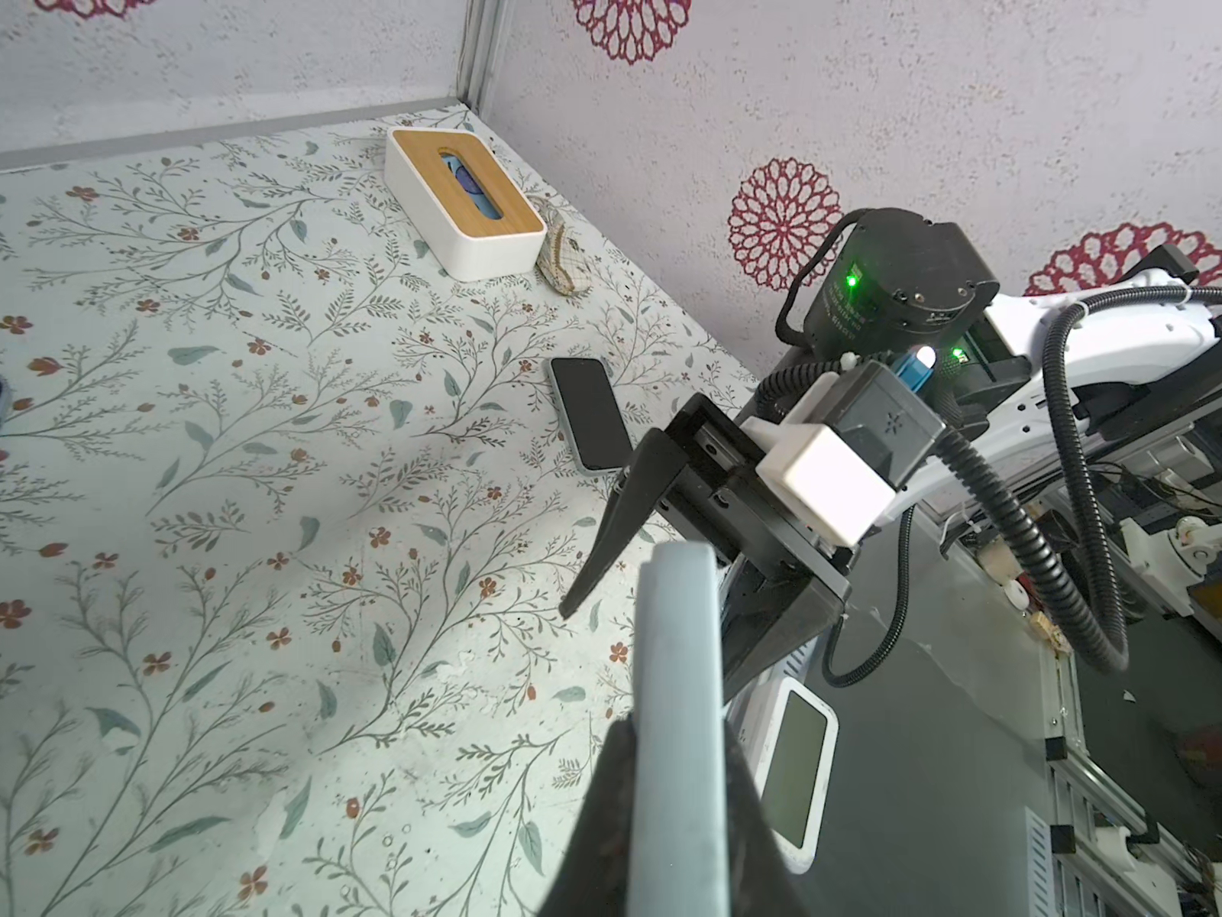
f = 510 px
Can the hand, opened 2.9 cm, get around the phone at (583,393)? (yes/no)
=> No
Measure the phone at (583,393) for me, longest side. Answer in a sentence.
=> Tip to tip, the phone at (583,393) measures about 14.5 cm.
